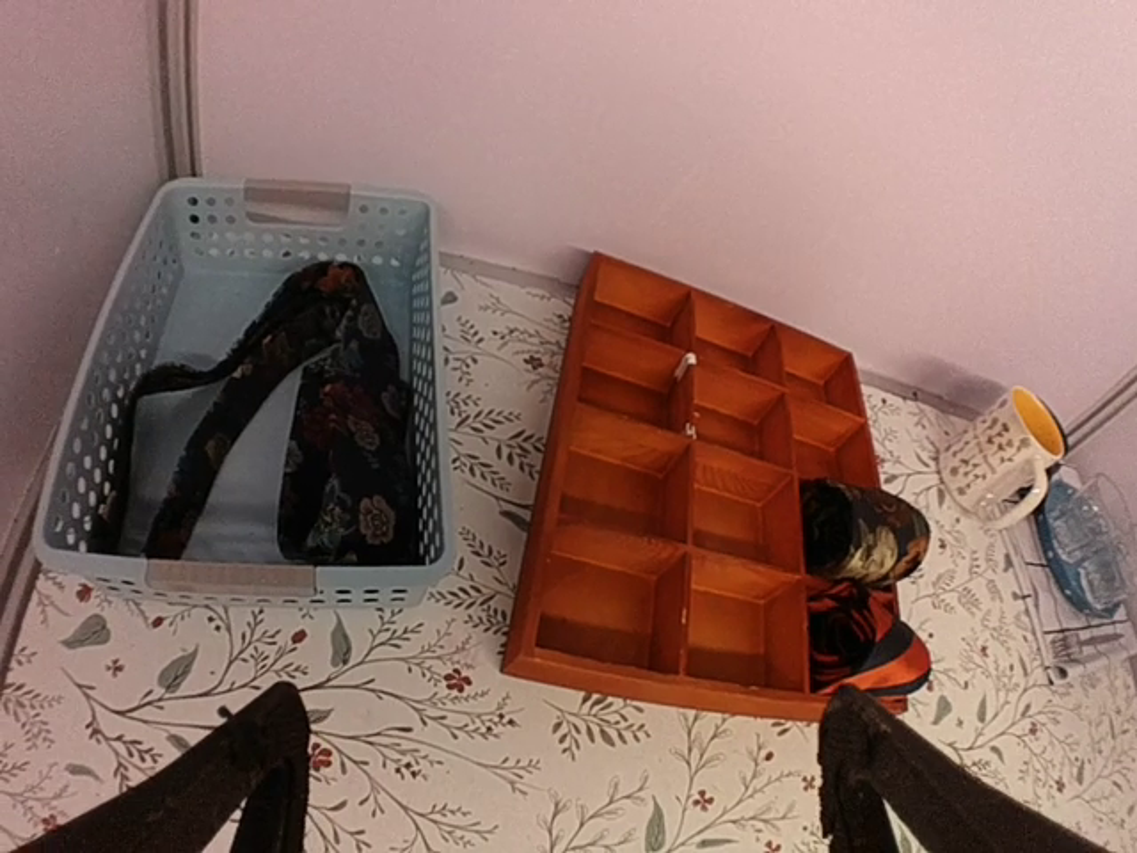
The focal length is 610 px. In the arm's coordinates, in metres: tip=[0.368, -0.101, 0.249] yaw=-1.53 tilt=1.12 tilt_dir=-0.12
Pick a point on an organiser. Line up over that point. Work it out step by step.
Organiser: pixel (665, 587)
Where the gripper would land: (421, 779)
Gap right in the picture ≈ 0.137 m
Gap up in the picture ≈ 0.123 m
Picture right, in the arm's axes = (cos(yaw), sin(yaw)) = (cos(-1.53), sin(-1.53)) = (0.041, -0.999)
Picture up, in the arm's axes = (-sin(yaw), cos(yaw)) = (0.999, 0.041)
Move = gap right * picture right + gap up * picture up = 0.137 * (0.041, -0.999) + 0.123 * (0.999, 0.041) = (0.128, -0.132) m
New position = tip + move = (0.368, -0.101) + (0.128, -0.132) = (0.496, -0.233) m
Distance to move = sqrt(0.128^2 + (-0.132)^2) = 0.184 m
Lined up to begin with (within 0.02 m)? 0.184 >= 0.02, so no
